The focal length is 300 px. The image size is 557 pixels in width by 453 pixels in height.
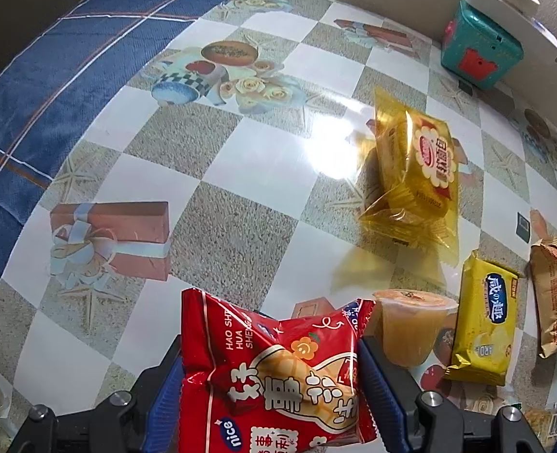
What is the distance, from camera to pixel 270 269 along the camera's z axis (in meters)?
0.168

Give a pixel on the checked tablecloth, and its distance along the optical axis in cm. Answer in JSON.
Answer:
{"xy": [226, 184], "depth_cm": 18.6}

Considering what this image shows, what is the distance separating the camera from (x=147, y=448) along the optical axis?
0.054 meters

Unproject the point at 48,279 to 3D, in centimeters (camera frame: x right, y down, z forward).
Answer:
(-15.2, 3.0, 15.0)

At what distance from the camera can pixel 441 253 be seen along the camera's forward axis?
0.182 m

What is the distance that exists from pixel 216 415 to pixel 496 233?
0.781 feet

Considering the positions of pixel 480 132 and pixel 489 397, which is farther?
pixel 480 132

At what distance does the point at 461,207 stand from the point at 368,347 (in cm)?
16.2

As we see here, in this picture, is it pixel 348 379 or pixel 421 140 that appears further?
pixel 421 140

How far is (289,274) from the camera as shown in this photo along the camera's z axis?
16.8 cm

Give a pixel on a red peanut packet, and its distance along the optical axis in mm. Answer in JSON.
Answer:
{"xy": [274, 382], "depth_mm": 91}

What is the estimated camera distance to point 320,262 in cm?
17.3

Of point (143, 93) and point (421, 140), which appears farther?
point (143, 93)

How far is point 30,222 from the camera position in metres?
0.163

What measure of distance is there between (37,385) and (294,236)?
0.644ft

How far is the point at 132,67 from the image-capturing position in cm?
22.8

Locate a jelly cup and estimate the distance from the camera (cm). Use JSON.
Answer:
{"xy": [412, 331], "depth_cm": 12.8}

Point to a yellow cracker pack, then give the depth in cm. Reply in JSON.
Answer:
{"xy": [485, 322], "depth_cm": 15.0}

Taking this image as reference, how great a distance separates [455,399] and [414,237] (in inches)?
4.41

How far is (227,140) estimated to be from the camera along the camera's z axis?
0.200 m

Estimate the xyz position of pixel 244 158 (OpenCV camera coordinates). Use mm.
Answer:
(-22, -46, 195)
